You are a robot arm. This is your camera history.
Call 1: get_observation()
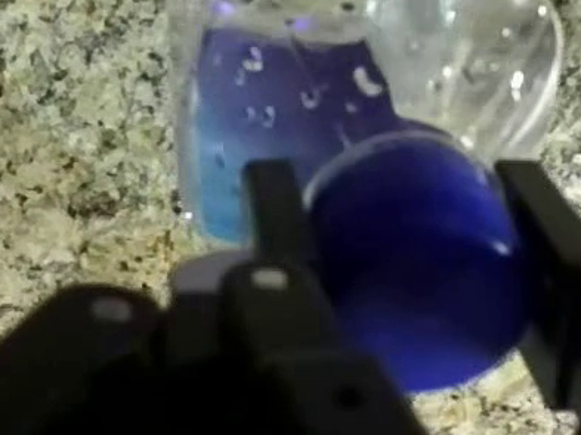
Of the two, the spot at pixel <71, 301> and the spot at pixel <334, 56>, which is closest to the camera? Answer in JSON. {"result": "spot at pixel <71, 301>"}
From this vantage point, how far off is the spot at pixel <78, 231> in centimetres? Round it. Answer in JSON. {"result_cm": 43}
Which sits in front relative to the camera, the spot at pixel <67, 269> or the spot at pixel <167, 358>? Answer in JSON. {"result": "spot at pixel <167, 358>"}
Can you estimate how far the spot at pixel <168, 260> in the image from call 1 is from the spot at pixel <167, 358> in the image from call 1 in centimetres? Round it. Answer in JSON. {"result_cm": 32}
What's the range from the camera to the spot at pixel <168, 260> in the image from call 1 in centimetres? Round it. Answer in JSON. {"result_cm": 44}
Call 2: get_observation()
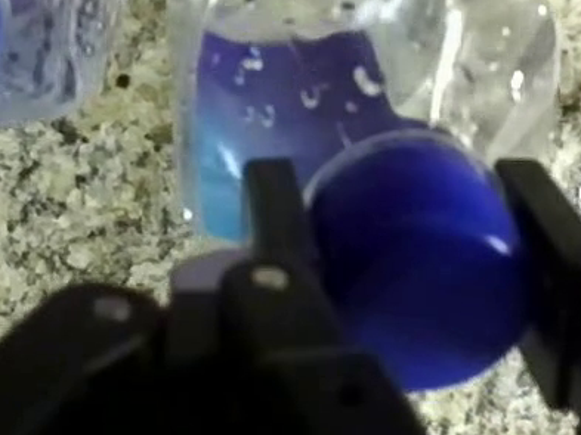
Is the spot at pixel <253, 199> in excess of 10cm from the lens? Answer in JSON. {"result": true}
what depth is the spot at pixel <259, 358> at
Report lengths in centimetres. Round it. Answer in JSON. {"result_cm": 11}
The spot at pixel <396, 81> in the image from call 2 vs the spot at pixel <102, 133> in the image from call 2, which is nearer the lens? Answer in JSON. {"result": "spot at pixel <396, 81> in the image from call 2"}
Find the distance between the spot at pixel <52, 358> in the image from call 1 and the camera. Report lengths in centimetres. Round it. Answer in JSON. {"result_cm": 11}
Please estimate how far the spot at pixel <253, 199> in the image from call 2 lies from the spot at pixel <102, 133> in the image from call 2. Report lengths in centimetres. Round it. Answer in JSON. {"result_cm": 21}
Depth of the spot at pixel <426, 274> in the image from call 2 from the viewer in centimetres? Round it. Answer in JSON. {"result_cm": 14}
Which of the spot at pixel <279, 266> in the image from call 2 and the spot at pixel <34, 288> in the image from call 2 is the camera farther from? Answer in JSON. {"result": "spot at pixel <34, 288> in the image from call 2"}
